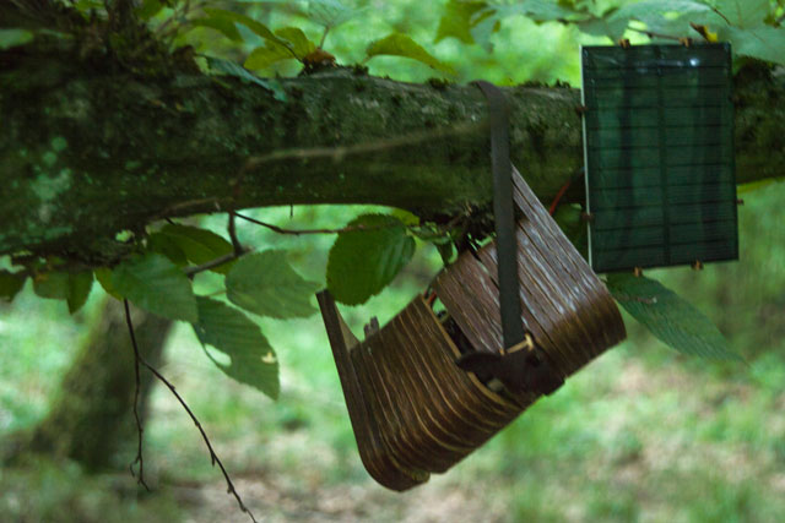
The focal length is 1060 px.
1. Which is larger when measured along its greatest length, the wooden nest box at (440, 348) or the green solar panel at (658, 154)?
The wooden nest box
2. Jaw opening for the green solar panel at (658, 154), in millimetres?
116 millimetres
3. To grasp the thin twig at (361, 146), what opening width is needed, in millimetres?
7 millimetres
